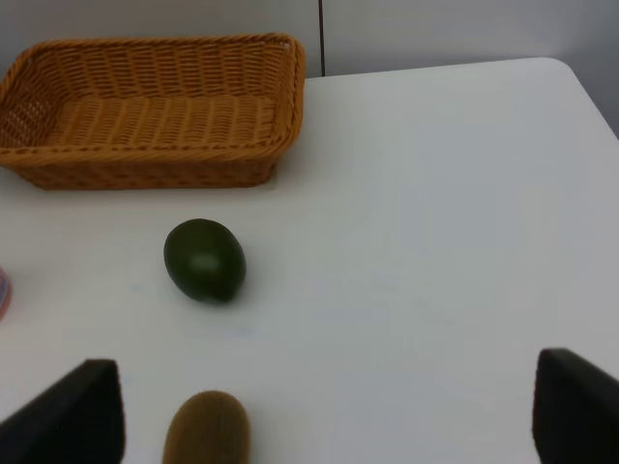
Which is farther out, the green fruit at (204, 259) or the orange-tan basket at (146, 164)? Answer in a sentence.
Between the green fruit at (204, 259) and the orange-tan basket at (146, 164), the object deeper in the scene is the orange-tan basket.

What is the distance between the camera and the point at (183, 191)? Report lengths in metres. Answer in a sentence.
Along the camera's viewing axis, the point at (183, 191) is 0.561 m out.

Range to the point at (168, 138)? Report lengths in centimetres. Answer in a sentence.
Measured from the camera, the point at (168, 138) is 62.0 cm away.

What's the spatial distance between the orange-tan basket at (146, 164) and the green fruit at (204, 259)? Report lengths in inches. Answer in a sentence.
Measured in 3D, the distance from the orange-tan basket at (146, 164) to the green fruit at (204, 259) is 5.3 in.

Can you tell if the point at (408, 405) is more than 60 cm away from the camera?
no

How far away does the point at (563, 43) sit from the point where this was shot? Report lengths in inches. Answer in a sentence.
The depth of the point at (563, 43) is 27.4 in.

